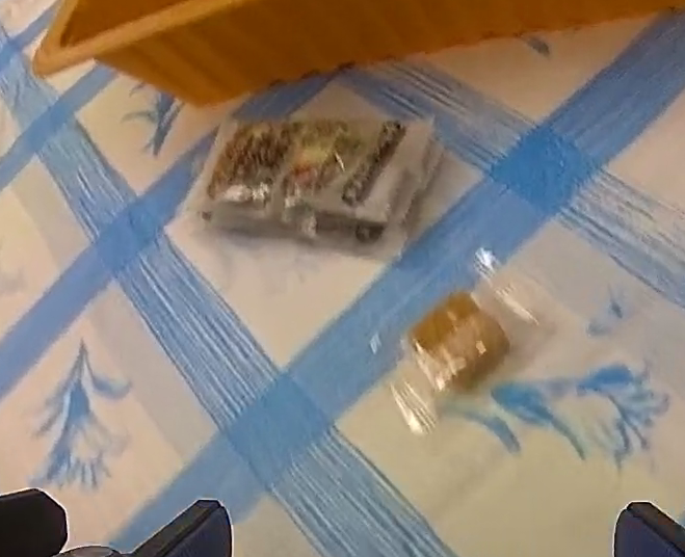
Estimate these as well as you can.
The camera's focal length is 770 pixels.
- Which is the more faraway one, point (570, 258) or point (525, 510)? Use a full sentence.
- Of point (570, 258) and point (525, 510), the camera is farther from point (570, 258).
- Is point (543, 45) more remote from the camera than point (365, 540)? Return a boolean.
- true
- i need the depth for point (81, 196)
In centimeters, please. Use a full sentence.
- Judging by eye, point (81, 196) is 33.1 cm from the camera.
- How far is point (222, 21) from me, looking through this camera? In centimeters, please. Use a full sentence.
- The estimated depth of point (222, 21) from the camera is 26.4 cm.
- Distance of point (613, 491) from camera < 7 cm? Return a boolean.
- false
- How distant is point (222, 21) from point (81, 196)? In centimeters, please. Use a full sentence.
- The straight-line distance between point (81, 196) and point (222, 21) is 11.3 cm.
